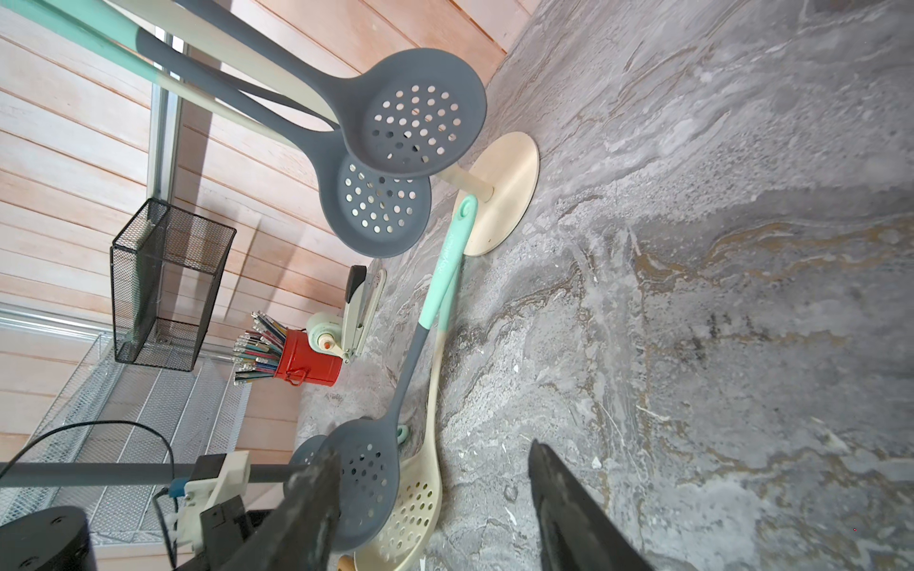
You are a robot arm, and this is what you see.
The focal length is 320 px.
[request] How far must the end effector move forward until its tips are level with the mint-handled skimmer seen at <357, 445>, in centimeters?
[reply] 15.5cm.
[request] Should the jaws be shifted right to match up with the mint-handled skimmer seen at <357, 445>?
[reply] No.
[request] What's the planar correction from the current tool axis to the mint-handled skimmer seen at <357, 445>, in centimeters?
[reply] Left 8.4cm, then down 19.2cm.
